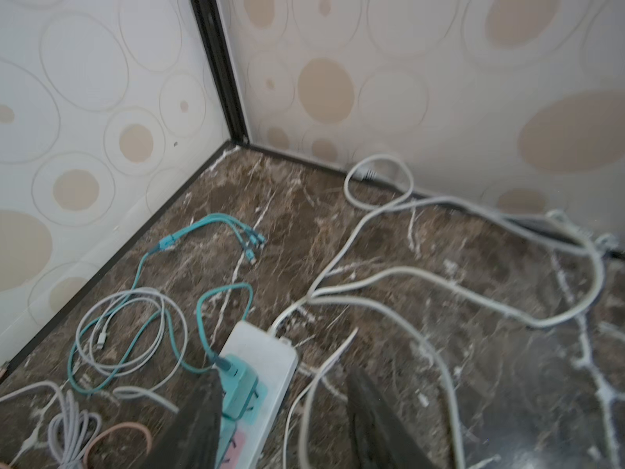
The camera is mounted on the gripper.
What's the straight-line gap from fingertip to the long white strip at [265, 362]?
about 20.1 cm
lateral delta fingertips to the plugged-in adapter at [239, 377]
left: 3.8 cm
Project the fingertip-to-plugged-in adapter at [239, 377] vector onto the approach axis: how long is it?
about 9.3 cm
